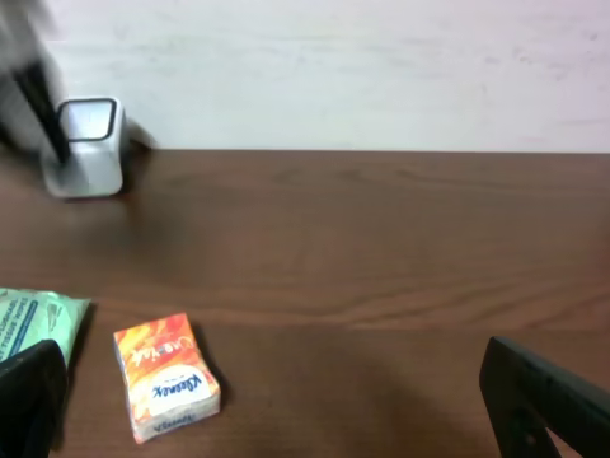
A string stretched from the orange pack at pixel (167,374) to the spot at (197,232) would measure 20.0 cm.
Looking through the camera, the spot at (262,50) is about 52.0 cm away.
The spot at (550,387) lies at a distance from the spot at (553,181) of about 54.4 cm.
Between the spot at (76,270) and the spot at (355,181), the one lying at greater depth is the spot at (355,181).
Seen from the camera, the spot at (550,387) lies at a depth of 7.5 cm.
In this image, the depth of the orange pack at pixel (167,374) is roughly 24.0 cm.
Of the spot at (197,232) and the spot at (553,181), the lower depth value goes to the spot at (197,232).
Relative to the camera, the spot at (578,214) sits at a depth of 47.5 cm.
